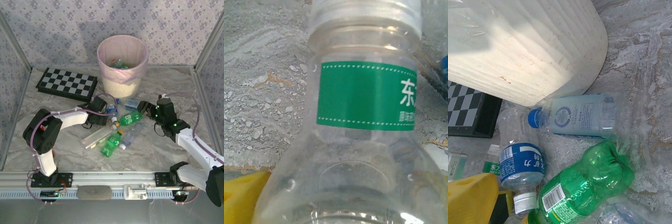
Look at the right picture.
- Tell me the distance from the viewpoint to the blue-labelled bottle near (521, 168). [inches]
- approx. 10 inches
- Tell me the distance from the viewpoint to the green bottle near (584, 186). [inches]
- approx. 8 inches
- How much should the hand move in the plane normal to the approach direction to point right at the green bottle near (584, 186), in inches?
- left by 0 inches; down by 3 inches
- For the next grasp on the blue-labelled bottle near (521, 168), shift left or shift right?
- left
